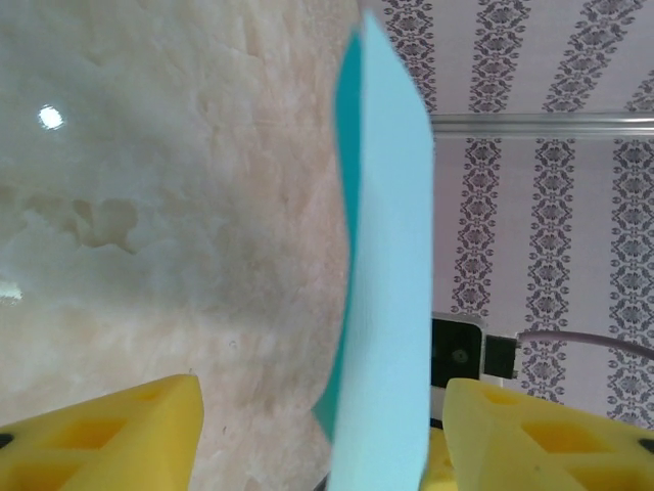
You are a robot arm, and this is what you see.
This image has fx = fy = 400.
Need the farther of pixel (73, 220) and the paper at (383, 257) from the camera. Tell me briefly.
That's pixel (73, 220).
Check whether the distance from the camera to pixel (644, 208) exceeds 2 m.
No
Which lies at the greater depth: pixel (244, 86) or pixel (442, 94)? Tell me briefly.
Pixel (442, 94) is further.
